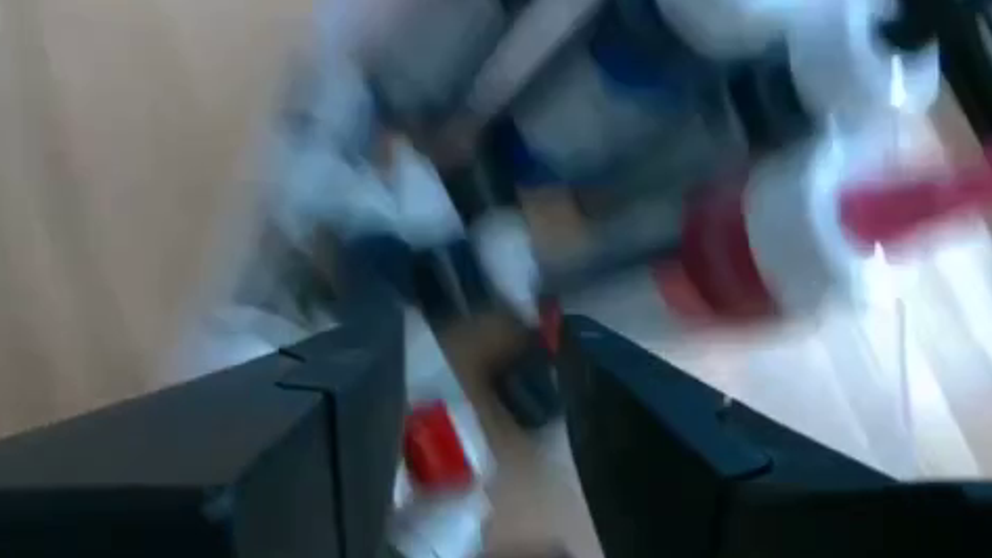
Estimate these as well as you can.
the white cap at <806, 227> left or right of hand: right
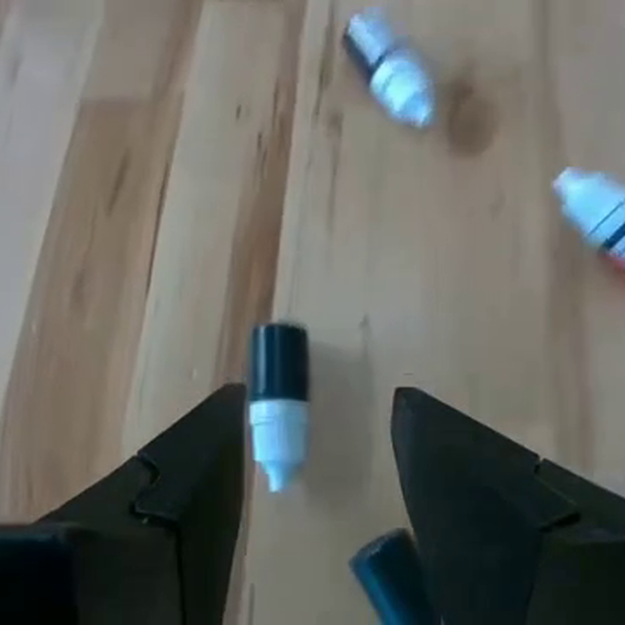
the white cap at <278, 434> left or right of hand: left
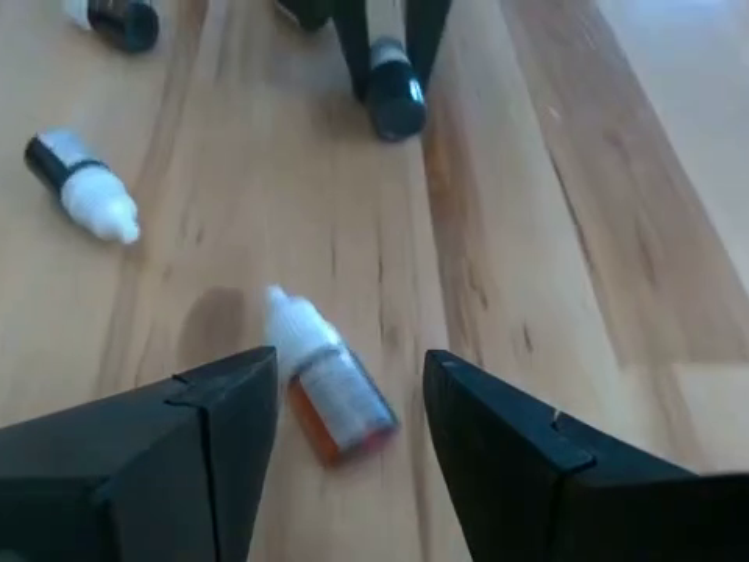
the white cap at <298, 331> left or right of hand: left
